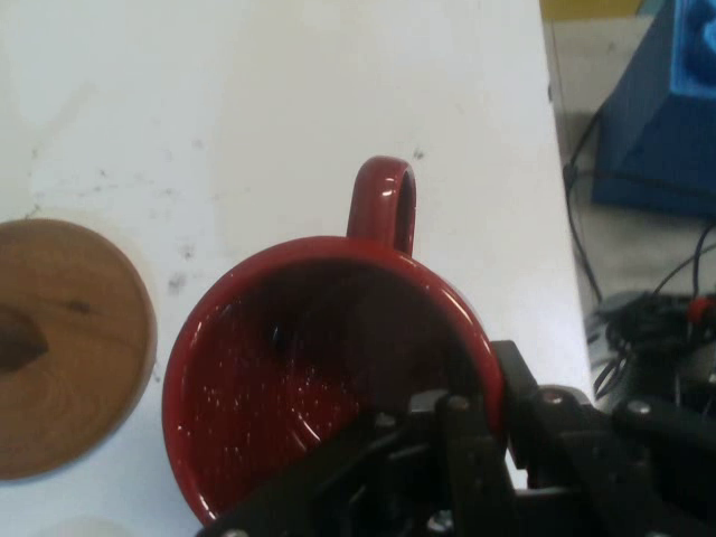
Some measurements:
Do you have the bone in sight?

no

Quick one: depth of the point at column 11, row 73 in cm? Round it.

45 cm

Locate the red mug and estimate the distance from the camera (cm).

column 280, row 379, 23 cm

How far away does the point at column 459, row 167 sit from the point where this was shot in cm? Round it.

42 cm

